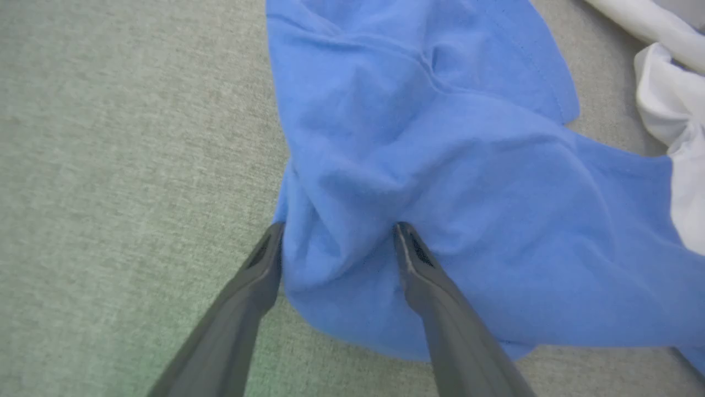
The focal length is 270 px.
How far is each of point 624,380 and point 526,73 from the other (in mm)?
150

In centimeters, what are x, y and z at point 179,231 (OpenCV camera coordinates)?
(-6.2, 1.5, 9.9)

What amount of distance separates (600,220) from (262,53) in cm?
17.0

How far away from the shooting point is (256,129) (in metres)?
0.113

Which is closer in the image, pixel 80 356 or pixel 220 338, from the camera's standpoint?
pixel 220 338

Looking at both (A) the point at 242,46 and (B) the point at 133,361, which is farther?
(A) the point at 242,46

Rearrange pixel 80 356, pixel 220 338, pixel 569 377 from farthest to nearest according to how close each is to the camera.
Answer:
pixel 569 377 > pixel 80 356 > pixel 220 338

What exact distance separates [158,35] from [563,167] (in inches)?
7.48

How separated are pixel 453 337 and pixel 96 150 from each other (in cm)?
13.8

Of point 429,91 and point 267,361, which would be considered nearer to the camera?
point 267,361

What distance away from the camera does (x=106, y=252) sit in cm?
9.4

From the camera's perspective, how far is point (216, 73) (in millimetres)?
118

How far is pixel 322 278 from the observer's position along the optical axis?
9.2cm

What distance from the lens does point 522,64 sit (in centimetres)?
13.3

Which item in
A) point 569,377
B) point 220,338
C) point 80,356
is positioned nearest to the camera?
point 220,338

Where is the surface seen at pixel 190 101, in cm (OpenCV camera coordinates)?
(-6.6, -3.8, 11.2)

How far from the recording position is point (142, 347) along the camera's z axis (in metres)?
0.089

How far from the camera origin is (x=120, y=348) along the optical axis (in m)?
0.088

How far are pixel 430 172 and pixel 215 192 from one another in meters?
0.083

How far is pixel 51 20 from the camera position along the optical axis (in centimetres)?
11.3

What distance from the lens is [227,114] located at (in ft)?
0.370

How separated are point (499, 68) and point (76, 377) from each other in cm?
21.2

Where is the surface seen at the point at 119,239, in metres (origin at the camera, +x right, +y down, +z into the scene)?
(-0.082, 0.017, 0.095)
